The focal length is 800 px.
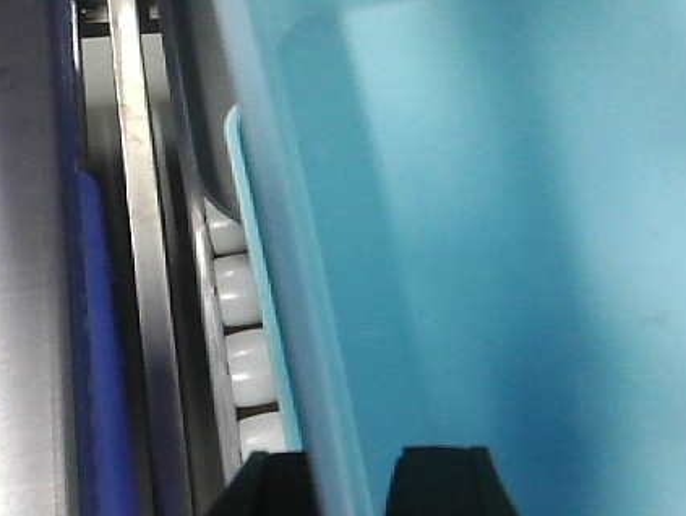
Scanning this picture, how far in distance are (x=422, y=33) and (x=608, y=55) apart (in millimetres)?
51

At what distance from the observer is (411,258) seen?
21.5cm

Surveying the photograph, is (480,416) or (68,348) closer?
(480,416)

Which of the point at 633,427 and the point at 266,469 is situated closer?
the point at 266,469

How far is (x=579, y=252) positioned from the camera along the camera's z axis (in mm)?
207

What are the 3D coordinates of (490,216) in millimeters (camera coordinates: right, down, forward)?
(39, -11, 210)

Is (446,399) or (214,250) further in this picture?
(214,250)

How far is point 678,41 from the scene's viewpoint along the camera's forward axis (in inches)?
8.65

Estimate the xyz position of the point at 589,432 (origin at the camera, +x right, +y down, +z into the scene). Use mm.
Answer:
(62, 44, 202)

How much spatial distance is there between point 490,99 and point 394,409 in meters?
0.087

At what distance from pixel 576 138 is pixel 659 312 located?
0.050 metres

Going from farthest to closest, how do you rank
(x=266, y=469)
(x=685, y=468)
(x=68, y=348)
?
(x=68, y=348)
(x=685, y=468)
(x=266, y=469)

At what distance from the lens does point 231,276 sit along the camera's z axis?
0.352 meters

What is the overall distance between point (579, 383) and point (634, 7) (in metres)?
0.104

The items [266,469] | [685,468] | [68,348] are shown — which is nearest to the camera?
[266,469]

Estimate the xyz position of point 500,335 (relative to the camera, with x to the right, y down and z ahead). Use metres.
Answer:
(0.041, 0.020, 0.205)

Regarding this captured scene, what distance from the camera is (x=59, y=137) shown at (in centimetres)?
31.7

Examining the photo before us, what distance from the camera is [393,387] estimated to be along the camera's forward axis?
210 millimetres

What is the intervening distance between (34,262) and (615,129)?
200 millimetres

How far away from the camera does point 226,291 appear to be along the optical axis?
35.6 centimetres

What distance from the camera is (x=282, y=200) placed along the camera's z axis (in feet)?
0.446

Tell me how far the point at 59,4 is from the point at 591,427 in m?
0.282

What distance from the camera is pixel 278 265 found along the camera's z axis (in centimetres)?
17.6
